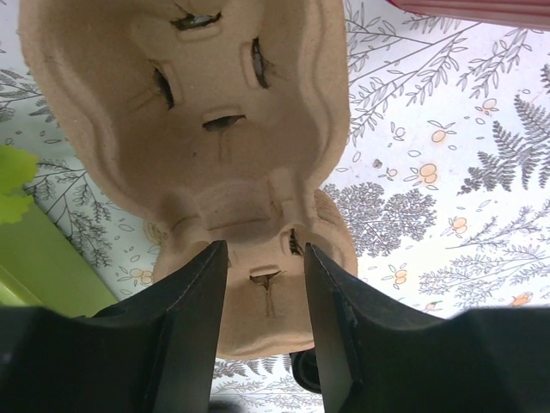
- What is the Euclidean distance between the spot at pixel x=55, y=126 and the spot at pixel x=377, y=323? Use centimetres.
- 20.1 centimetres
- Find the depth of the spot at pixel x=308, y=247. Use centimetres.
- 13.5 centimetres
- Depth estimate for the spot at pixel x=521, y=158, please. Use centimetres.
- 22.9 centimetres
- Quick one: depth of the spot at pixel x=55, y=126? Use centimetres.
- 18.9 centimetres
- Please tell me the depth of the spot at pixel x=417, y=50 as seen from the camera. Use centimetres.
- 18.4 centimetres
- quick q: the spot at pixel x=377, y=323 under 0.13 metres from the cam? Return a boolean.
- true
